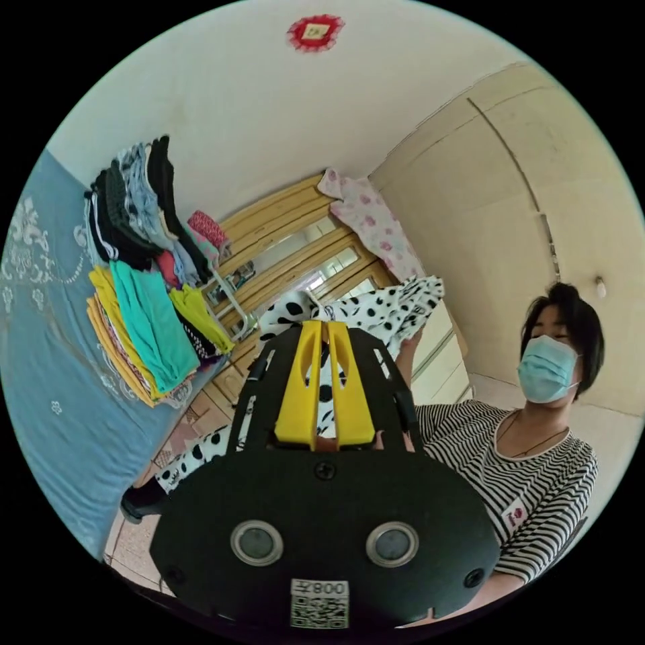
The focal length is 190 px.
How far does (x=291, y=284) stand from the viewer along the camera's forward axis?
1929mm

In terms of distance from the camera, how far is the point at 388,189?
290.8 centimetres

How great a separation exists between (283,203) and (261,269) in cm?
81.7

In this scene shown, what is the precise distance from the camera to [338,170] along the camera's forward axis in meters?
2.158

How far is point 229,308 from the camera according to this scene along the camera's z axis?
160.7 cm

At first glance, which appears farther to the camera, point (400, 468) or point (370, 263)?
point (370, 263)

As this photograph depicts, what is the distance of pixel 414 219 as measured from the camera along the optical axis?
2971 mm

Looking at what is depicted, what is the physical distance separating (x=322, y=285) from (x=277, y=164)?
1361mm

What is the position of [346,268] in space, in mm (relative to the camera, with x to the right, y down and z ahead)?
(240, -706, 2143)

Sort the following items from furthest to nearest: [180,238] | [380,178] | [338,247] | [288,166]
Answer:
[380,178] → [338,247] → [288,166] → [180,238]

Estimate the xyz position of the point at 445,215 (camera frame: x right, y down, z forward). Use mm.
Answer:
(1962, -1862, 2406)

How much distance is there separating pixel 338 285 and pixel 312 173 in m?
1.493

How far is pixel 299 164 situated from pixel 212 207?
3.356 feet

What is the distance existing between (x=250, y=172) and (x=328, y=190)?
1009mm

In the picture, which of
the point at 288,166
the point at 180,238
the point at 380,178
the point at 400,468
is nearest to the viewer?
the point at 400,468

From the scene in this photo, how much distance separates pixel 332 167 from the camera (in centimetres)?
200.3

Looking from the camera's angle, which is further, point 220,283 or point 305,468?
point 220,283

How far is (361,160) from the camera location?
2.181 m

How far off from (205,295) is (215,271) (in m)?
0.252

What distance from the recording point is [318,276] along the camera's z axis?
2.038m

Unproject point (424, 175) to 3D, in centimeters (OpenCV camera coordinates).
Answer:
(157.2, -242.2, 215.2)

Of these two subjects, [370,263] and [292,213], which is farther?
[370,263]
